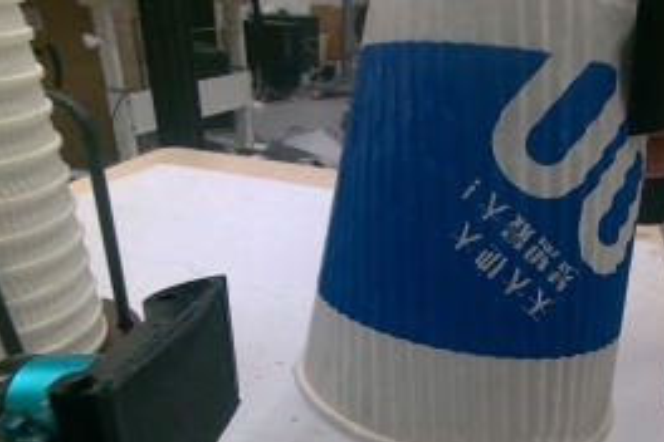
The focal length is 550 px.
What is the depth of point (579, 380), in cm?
10.7
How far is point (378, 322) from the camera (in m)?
0.10
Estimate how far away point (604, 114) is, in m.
0.09
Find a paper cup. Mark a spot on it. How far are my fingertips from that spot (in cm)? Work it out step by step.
Where the fingertips would meet: at (451, 336), depth ≈ 11.4 cm
Paper cup: at (453, 367), depth ≈ 10.1 cm
Forward = object depth − fingertip depth = 10.1 − 11.4 = -1.3 cm
Right of the fingertips ≈ -0.1 cm
Down from the fingertips ≈ 0.5 cm
Total distance = √(forward² + right² + down²) = √((-1.3)² + (-0.1)² + 0.5²) = 1.4 cm
